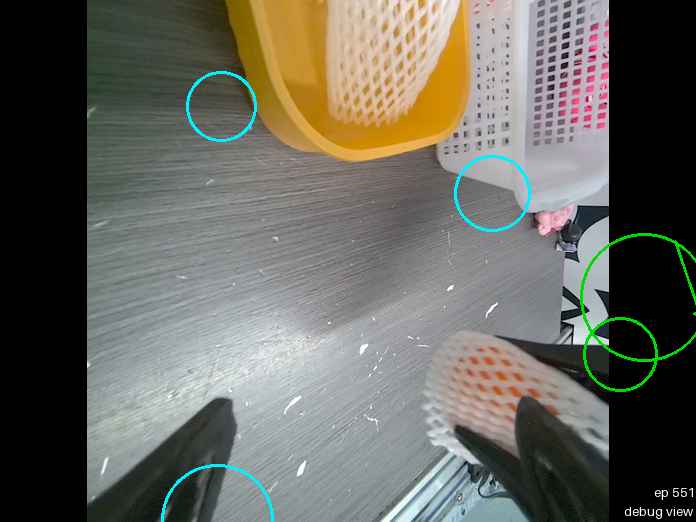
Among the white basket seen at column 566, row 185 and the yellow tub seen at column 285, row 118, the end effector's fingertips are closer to the yellow tub.
